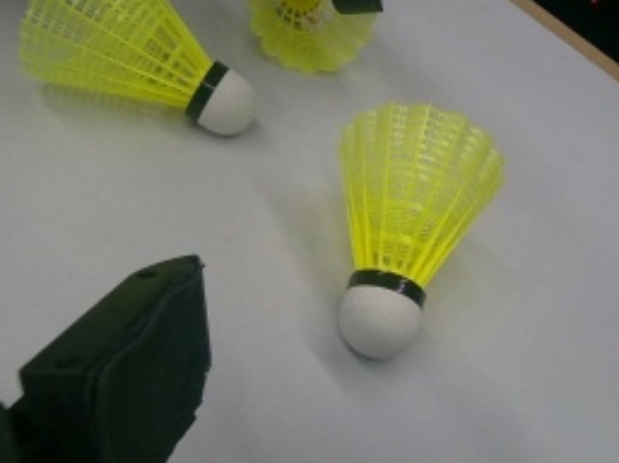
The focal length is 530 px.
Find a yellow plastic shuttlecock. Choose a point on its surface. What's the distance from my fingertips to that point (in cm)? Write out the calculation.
Where the fingertips would meet: at (416, 276), depth ≈ 11.2 cm
Yellow plastic shuttlecock: at (420, 160), depth ≈ 18.0 cm
Ahead = object depth − fingertip depth = 18.0 − 11.2 = 6.8 cm
Right of the fingertips ≈ 0.7 cm
Down from the fingertips ≈ -3.6 cm
Distance = √(ahead² + right² + down²) = √(6.8² + 0.7² + (-3.6)²) = 7.7 cm
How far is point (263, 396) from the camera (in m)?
0.156
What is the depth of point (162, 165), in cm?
20.5
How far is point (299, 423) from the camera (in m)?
0.155
